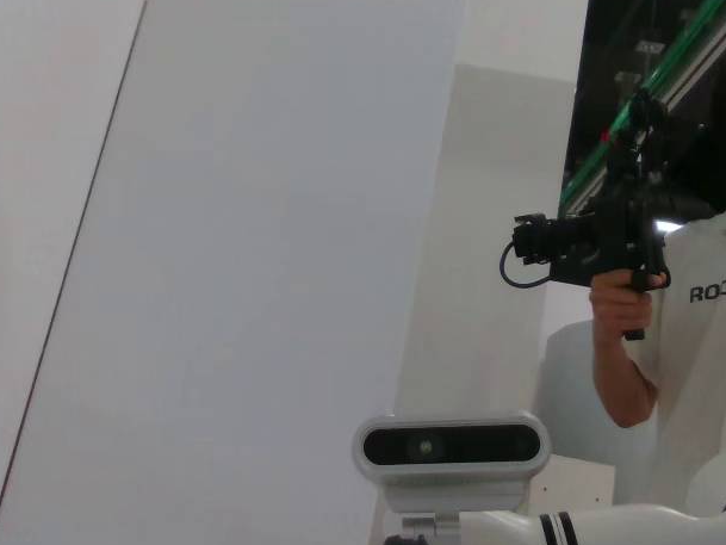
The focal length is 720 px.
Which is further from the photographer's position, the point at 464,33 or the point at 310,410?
the point at 464,33

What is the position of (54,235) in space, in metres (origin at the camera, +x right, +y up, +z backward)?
(-0.317, 0.038, -0.751)

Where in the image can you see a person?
(652, 334)

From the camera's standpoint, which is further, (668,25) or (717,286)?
(668,25)

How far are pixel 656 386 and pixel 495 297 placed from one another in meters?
0.669

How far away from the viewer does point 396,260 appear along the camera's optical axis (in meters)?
0.825

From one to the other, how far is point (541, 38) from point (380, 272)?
137.1cm

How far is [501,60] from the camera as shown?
1.949 m

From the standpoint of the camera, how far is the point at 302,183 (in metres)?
0.841

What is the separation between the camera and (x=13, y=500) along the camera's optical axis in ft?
2.361

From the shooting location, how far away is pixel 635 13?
448.7cm

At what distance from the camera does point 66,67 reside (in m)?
0.726

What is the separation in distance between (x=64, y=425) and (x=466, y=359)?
117.3cm

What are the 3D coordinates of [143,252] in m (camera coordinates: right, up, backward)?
(-0.242, 0.022, -0.802)

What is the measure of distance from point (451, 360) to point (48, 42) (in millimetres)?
1276

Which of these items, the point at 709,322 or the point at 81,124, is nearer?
the point at 81,124

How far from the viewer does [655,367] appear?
1.171 meters

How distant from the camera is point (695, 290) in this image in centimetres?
112.7
